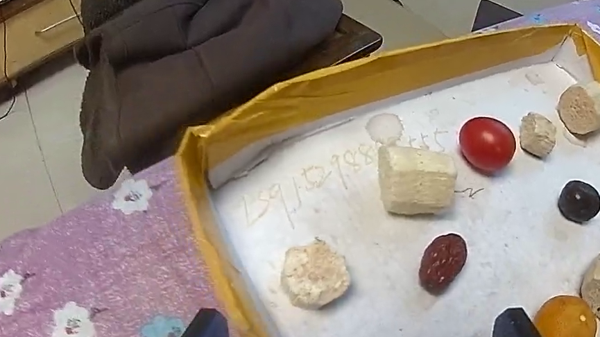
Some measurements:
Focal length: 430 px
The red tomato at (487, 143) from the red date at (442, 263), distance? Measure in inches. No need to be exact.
about 3 inches

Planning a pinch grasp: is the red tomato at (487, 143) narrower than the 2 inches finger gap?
yes

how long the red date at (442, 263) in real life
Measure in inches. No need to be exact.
about 1 inch

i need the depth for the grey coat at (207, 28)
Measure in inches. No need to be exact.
about 23 inches

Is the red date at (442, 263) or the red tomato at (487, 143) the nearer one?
the red date

